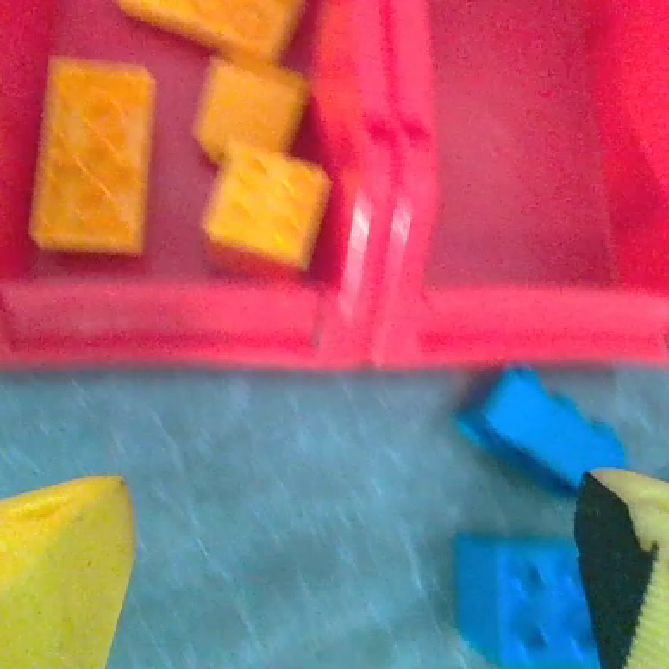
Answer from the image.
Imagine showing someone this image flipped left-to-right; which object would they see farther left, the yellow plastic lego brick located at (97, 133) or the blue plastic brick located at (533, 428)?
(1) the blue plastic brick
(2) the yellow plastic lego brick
1
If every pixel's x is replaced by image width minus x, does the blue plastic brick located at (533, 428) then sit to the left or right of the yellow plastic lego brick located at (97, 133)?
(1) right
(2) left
2
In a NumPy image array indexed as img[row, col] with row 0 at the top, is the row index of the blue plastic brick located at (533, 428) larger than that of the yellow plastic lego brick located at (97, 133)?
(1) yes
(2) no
1
